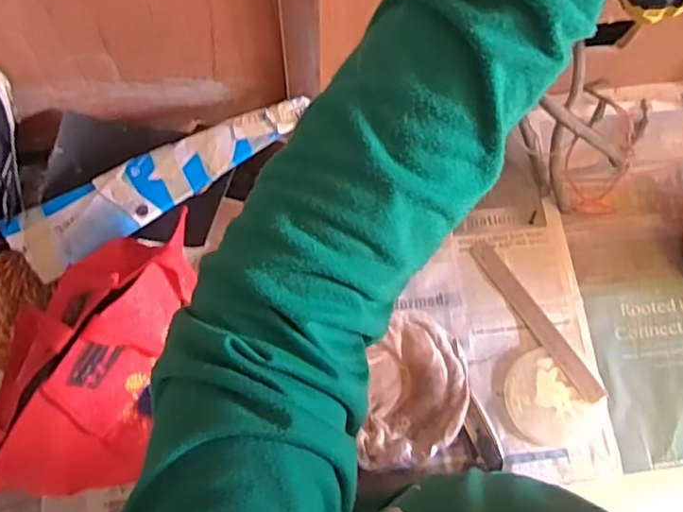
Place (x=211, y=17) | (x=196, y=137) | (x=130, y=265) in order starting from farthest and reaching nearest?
(x=196, y=137) → (x=211, y=17) → (x=130, y=265)

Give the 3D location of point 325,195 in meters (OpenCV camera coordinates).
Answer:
(-0.007, -0.025, 0.246)

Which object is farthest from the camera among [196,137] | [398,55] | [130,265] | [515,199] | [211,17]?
[515,199]

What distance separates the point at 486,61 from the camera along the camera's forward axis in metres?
0.222

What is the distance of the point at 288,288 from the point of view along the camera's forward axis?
0.834 ft

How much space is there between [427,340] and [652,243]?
32.6 centimetres

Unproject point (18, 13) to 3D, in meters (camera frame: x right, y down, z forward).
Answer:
(-0.313, -0.235, 0.584)

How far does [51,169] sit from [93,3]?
22.2cm

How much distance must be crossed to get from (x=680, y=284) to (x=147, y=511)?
739mm

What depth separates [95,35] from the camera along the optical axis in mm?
625

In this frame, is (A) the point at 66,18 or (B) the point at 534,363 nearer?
(A) the point at 66,18

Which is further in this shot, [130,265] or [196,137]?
[196,137]

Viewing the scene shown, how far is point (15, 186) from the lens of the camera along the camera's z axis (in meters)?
0.698

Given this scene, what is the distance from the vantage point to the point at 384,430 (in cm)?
68.9

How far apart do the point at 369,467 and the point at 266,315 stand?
1.557 feet

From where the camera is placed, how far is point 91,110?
2.443 feet

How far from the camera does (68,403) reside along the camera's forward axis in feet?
1.772

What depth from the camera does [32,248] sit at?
2.185 ft

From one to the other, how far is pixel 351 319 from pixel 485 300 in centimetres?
52.3

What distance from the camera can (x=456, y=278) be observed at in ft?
2.536

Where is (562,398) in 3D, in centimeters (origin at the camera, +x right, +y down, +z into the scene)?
(25.7, 16.5, 70.8)

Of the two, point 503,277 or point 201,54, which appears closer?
point 201,54

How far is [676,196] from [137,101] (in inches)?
28.31
